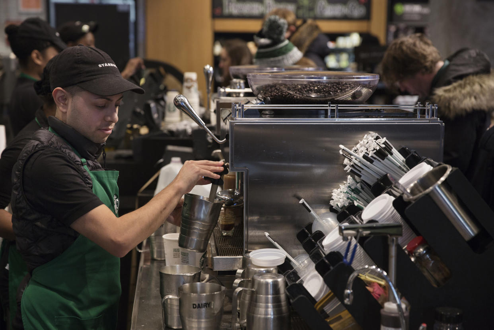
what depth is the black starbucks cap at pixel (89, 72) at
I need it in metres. 2.252
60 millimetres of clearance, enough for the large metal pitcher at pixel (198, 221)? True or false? false
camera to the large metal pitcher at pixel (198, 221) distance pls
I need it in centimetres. 235.0
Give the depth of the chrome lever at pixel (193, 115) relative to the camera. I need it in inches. 93.1
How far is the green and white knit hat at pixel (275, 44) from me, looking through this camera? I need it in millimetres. 4216
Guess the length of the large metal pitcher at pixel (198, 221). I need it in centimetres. 15.7
